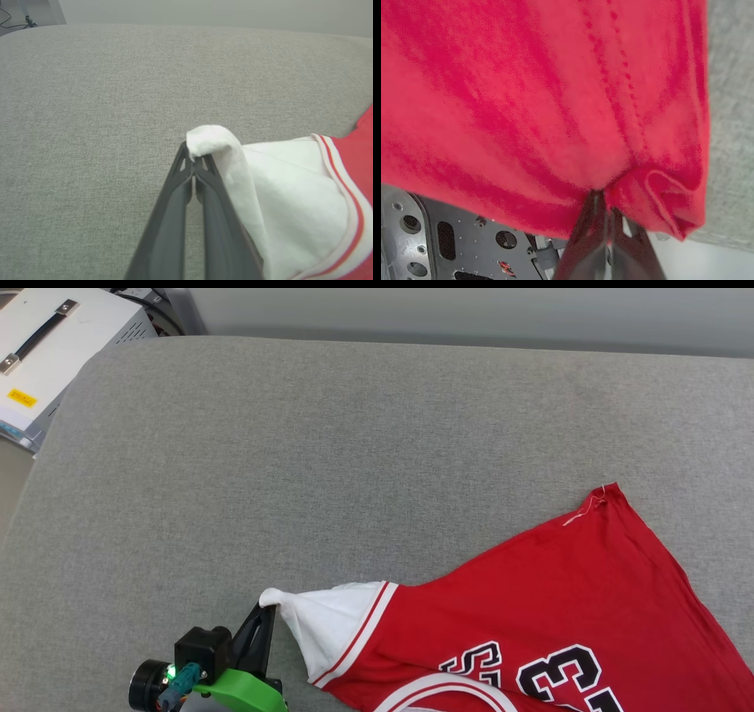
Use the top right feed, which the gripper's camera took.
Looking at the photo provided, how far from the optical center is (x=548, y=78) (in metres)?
0.129

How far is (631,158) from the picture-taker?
0.129 m

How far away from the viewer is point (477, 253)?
312 mm

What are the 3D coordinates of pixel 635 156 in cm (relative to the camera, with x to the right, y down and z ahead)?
(2.9, 0.7, 12.9)

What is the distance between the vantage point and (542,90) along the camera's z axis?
0.131m

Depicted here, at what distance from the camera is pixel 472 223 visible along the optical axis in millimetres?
299

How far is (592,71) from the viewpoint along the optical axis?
121 millimetres

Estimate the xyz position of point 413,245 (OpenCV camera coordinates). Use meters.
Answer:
(-0.160, 0.110, 0.322)

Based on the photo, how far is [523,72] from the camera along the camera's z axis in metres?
0.130

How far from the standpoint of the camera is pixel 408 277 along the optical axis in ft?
1.117

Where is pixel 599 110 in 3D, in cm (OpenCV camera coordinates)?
(1.3, -1.2, 12.6)

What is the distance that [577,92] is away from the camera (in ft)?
0.412
